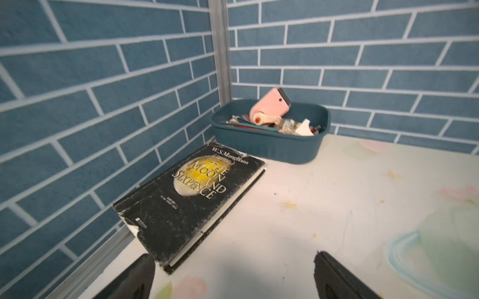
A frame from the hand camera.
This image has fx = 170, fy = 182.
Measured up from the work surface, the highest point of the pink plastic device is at 10.1cm.
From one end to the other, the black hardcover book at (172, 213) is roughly 21.6cm.
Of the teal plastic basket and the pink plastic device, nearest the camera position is the teal plastic basket.
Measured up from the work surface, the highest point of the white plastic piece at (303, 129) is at 6.4cm.
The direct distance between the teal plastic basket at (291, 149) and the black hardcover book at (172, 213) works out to 23.1cm.
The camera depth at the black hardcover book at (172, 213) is 24.2cm.
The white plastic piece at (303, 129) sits 31.7cm from the camera.
